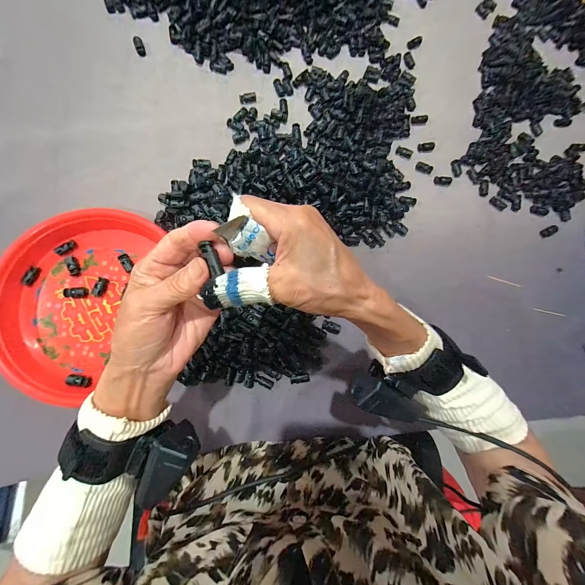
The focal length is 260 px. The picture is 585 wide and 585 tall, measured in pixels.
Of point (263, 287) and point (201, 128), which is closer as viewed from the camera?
point (263, 287)

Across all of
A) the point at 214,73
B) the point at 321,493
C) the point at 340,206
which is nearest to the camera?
the point at 321,493

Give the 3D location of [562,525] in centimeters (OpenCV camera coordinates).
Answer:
(17.3, 14.9, 16.7)

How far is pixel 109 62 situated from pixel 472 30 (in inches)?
25.87

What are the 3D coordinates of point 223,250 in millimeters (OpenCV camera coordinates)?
(-47, -28, 176)

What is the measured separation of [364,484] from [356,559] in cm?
10.6

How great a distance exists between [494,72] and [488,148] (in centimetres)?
15.7

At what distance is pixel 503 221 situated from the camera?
0.449 meters

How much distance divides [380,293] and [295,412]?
26.1 centimetres

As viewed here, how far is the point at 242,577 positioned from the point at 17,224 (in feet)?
1.753

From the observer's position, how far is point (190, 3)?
1.378 ft

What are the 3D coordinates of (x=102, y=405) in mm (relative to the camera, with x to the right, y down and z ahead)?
(-145, 85, 197)

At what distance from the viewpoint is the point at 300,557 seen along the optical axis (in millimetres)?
192

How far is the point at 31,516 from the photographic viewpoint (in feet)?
0.668

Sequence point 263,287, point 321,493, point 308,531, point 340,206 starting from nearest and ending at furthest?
point 263,287 → point 308,531 → point 321,493 → point 340,206

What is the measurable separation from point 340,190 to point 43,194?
46.3cm

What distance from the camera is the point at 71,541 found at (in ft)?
0.650

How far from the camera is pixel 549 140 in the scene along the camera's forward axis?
478 millimetres

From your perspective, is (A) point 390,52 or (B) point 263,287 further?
(A) point 390,52

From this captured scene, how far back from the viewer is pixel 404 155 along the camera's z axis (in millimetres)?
443

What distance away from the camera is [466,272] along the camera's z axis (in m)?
0.433

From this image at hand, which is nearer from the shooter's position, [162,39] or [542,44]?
[162,39]

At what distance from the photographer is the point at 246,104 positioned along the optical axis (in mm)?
428
